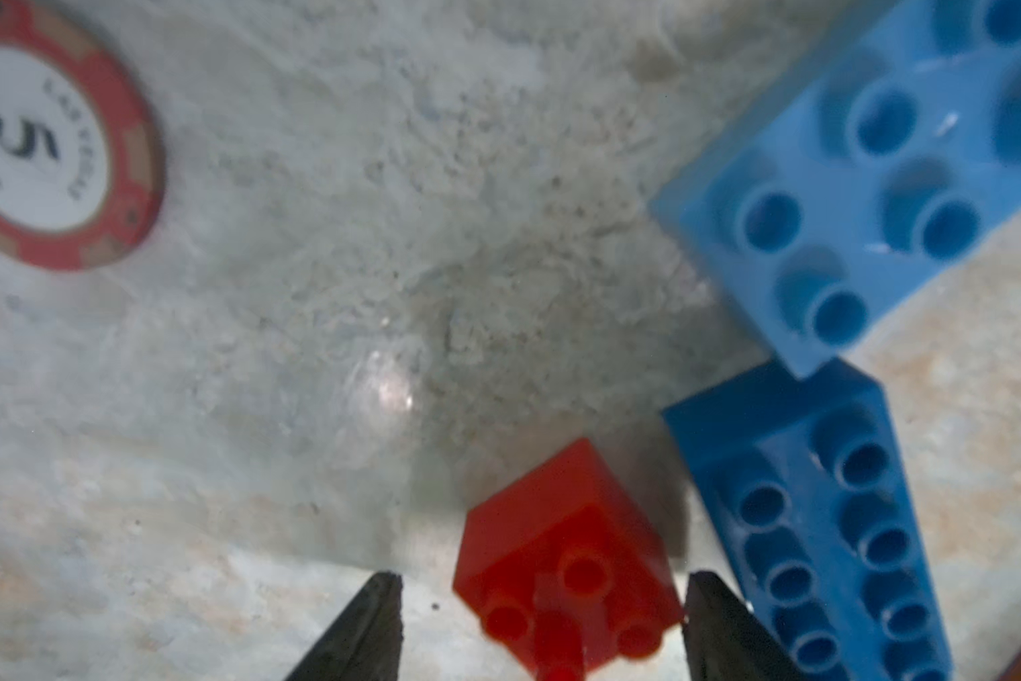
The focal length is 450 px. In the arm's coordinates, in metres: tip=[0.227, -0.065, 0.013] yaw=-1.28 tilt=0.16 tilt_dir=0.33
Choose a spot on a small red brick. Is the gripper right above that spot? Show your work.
Small red brick: pixel (556, 548)
Going straight down, the gripper lands at: (542, 587)
Gap right in the picture ~ 0.002 m
Gap up in the picture ~ 0.020 m
Picture right, in the arm's axes = (cos(yaw), sin(yaw)) = (cos(-1.28), sin(-1.28)) = (0.287, -0.958)
Picture up, in the arm's axes = (-sin(yaw), cos(yaw)) = (0.958, 0.287)
Move = gap right * picture right + gap up * picture up = 0.002 * (0.287, -0.958) + 0.020 * (0.958, 0.287) = (0.020, 0.004) m
Target = tip + move = (0.227, -0.065) + (0.020, 0.004) = (0.247, -0.061) m
Length of the move = sqrt(0.020**2 + 0.004**2) = 0.02040 m
Lined up (within 0.02 m)? 0.02040 >= 0.02, so no
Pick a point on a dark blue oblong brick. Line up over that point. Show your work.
Dark blue oblong brick: pixel (825, 548)
Going straight down, the gripper lands at: (542, 587)
Gap right in the picture ~ 0.049 m
Gap up in the picture ~ 0.019 m
Picture right, in the arm's axes = (cos(yaw), sin(yaw)) = (cos(-1.28), sin(-1.28)) = (0.287, -0.958)
Picture up, in the arm's axes = (-sin(yaw), cos(yaw)) = (0.958, 0.287)
Move = gap right * picture right + gap up * picture up = 0.049 * (0.287, -0.958) + 0.019 * (0.958, 0.287) = (0.032, -0.041) m
Target = tip + move = (0.227, -0.065) + (0.032, -0.041) = (0.259, -0.106) m
Length of the move = sqrt(0.032**2 + (-0.041)**2) = 0.052 m
Lined up before moving (within 0.02 m)? 0.052 >= 0.02, so no
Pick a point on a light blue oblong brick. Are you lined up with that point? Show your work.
Light blue oblong brick: pixel (917, 151)
Going straight down, the gripper lands at: (542, 587)
Gap right in the picture ~ 0.048 m
Gap up in the picture ~ 0.080 m
Picture right, in the arm's axes = (cos(yaw), sin(yaw)) = (cos(-1.28), sin(-1.28)) = (0.287, -0.958)
Picture up, in the arm's axes = (-sin(yaw), cos(yaw)) = (0.958, 0.287)
Move = gap right * picture right + gap up * picture up = 0.048 * (0.287, -0.958) + 0.080 * (0.958, 0.287) = (0.090, -0.023) m
Target = tip + move = (0.227, -0.065) + (0.090, -0.023) = (0.317, -0.088) m
Length of the move = sqrt(0.090**2 + (-0.023)**2) = 0.093 m
Lined up (within 0.02 m)? 0.093 >= 0.02, so no
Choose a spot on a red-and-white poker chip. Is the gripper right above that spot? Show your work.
Red-and-white poker chip: pixel (35, 130)
Going straight down, the gripper lands at: (542, 587)
Gap right in the picture ~ -0.083 m
Gap up in the picture ~ 0.084 m
Picture right, in the arm's axes = (cos(yaw), sin(yaw)) = (cos(-1.28), sin(-1.28)) = (0.287, -0.958)
Picture up, in the arm's axes = (-sin(yaw), cos(yaw)) = (0.958, 0.287)
Move = gap right * picture right + gap up * picture up = -0.083 * (0.287, -0.958) + 0.084 * (0.958, 0.287) = (0.057, 0.104) m
Target = tip + move = (0.227, -0.065) + (0.057, 0.104) = (0.284, 0.039) m
Length of the move = sqrt(0.057**2 + 0.104**2) = 0.119 m
Lined up (within 0.02 m)? 0.119 >= 0.02, so no
